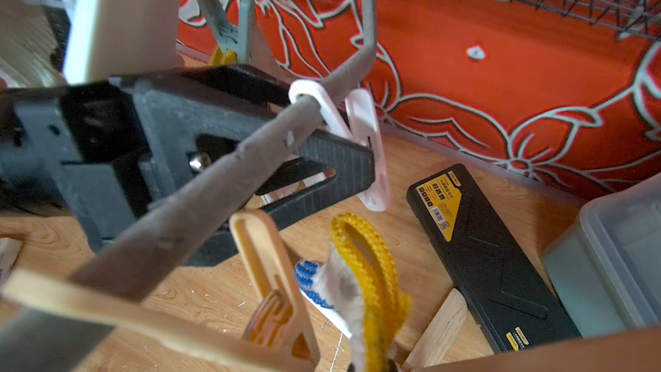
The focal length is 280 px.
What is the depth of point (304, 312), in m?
0.10
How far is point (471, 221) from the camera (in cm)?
35.6
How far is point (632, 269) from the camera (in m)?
0.24
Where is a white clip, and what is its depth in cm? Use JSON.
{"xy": [359, 103], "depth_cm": 14.0}
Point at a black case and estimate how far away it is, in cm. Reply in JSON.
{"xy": [519, 313], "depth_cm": 31.3}
